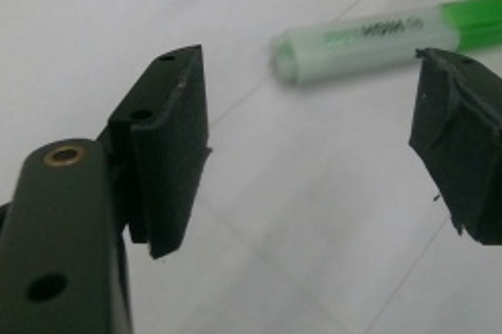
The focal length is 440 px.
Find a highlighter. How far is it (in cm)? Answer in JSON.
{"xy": [404, 37], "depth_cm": 18.9}
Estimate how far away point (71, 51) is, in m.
0.20
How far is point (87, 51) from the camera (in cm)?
19.9
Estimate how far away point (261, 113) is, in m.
0.18
